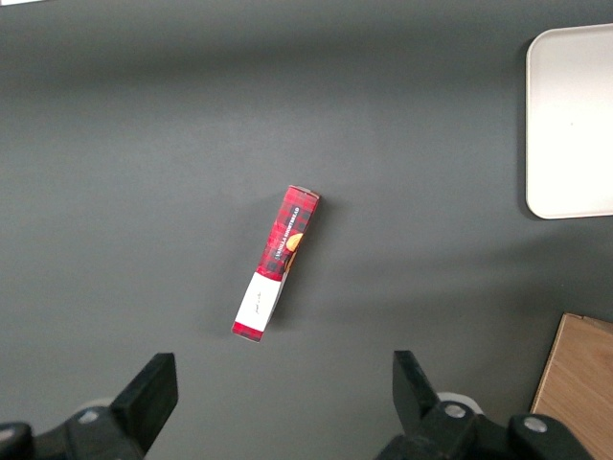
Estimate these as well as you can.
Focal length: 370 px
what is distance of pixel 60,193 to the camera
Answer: 0.557 metres.
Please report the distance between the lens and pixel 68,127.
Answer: 0.545 metres.
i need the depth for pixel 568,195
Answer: 0.535 metres.
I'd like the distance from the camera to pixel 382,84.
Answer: 0.523 metres.
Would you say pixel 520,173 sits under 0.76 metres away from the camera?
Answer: Yes.
